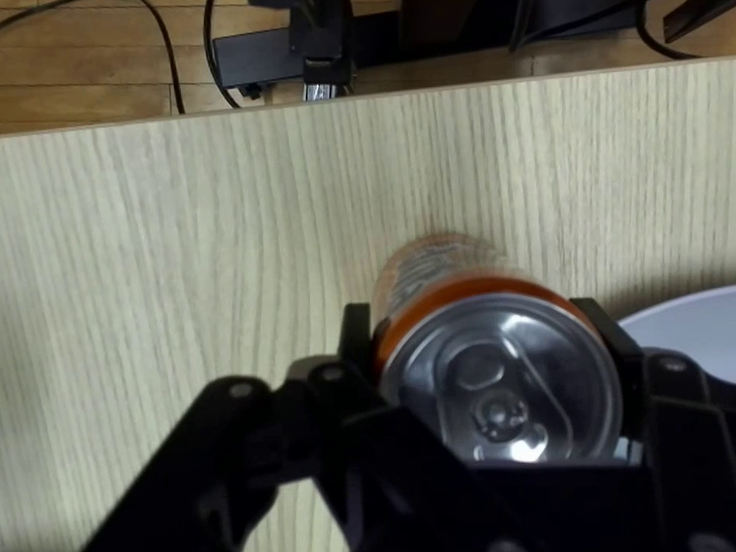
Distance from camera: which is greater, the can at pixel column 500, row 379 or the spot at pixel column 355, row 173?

That's the spot at pixel column 355, row 173.

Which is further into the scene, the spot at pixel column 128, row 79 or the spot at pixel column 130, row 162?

The spot at pixel column 128, row 79 sits farther back.

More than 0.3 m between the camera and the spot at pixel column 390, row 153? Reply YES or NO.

NO

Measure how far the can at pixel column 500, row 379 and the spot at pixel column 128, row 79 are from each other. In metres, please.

That's roughly 0.946 m.

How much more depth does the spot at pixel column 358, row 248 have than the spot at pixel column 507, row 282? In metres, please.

The spot at pixel column 358, row 248 sits 0.085 m further back.

